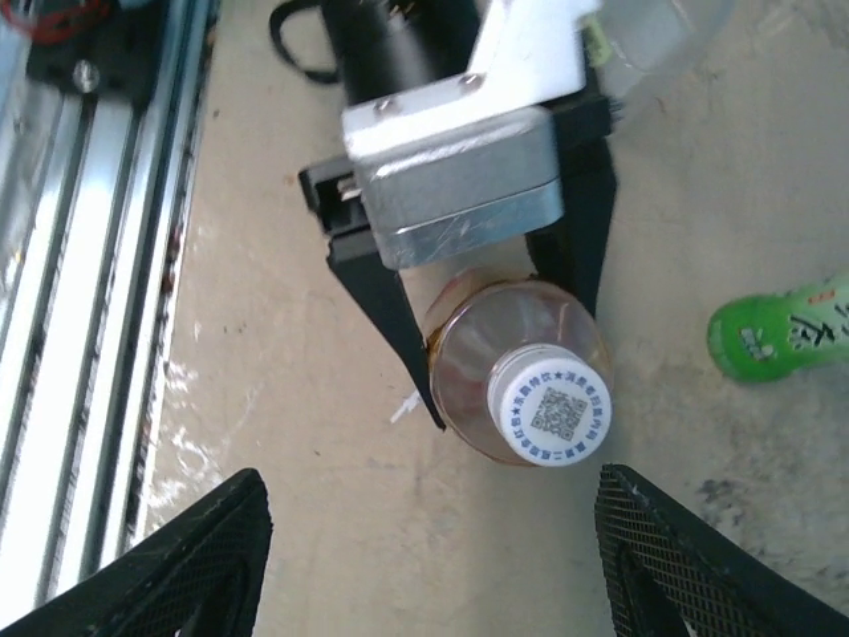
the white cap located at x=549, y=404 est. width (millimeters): 34
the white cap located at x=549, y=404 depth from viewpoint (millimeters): 133
